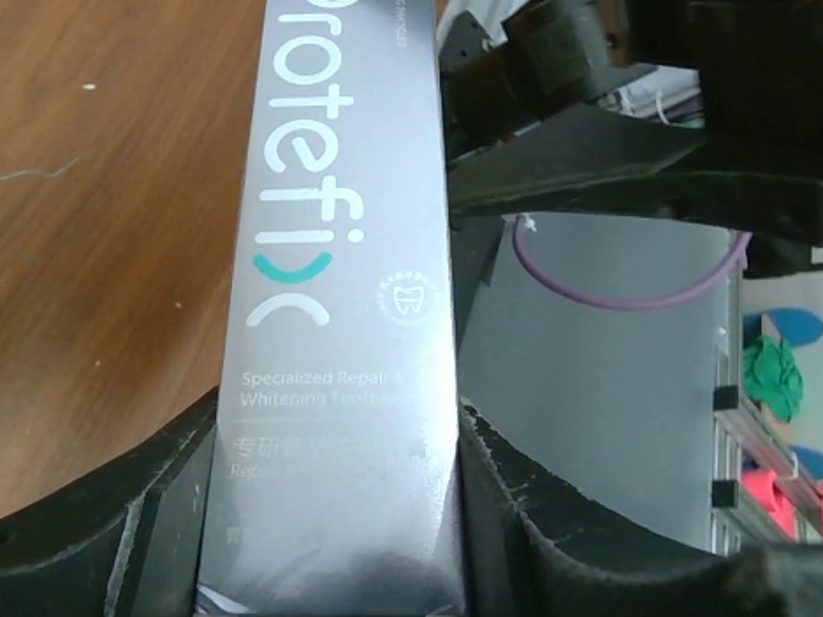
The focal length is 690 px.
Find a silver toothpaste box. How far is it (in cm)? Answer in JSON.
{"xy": [335, 498], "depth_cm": 11.2}
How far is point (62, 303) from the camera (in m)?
0.291
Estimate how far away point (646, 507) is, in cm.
59.4
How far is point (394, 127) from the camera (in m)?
0.152
